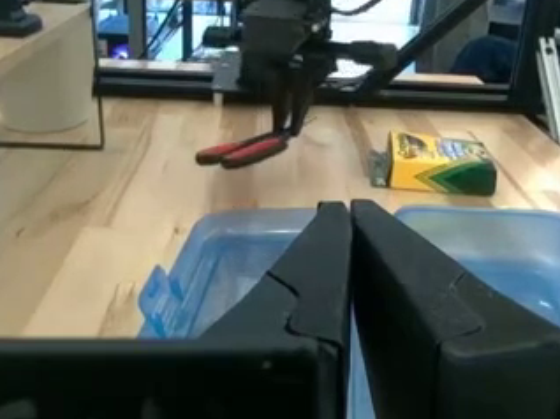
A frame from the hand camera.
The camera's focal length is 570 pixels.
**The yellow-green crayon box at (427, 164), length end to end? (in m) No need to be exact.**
Around 0.12 m

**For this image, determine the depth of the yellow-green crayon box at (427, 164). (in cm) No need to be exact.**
Around 54 cm

